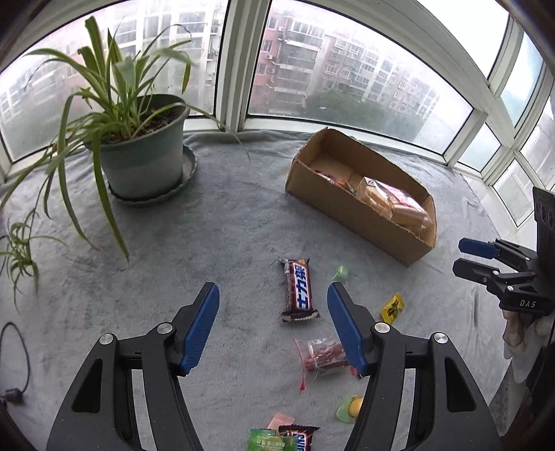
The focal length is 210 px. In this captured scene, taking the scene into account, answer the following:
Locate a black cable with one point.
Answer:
(27, 360)

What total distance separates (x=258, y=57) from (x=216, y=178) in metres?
0.251

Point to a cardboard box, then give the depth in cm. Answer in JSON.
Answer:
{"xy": [350, 212], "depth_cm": 29.1}

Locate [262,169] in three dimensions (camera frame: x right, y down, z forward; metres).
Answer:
(-0.019, -0.105, 0.356)

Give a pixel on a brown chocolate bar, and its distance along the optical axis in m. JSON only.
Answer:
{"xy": [299, 290], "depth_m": 0.227}

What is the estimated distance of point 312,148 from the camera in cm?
35.6

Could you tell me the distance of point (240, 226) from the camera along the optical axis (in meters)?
0.281

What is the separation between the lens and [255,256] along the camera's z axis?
26.1cm

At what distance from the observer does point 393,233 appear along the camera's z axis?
10.71 inches

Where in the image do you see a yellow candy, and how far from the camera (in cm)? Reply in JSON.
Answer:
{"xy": [393, 308], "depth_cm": 24.5}

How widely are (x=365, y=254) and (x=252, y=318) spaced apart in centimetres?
19.0

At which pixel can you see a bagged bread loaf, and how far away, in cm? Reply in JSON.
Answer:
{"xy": [392, 201], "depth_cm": 28.3}

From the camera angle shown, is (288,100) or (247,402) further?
(288,100)

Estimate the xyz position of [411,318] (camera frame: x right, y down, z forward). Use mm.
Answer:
(206, 131, 250)

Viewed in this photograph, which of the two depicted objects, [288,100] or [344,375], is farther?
[288,100]

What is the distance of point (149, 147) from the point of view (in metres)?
0.196

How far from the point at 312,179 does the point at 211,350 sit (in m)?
0.247

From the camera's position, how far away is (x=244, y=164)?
1.159ft

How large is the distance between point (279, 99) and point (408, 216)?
347mm

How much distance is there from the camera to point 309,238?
29.4 centimetres

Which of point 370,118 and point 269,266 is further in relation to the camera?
point 370,118

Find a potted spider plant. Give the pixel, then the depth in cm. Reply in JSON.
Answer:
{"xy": [139, 156], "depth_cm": 19.6}

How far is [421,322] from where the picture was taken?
247mm
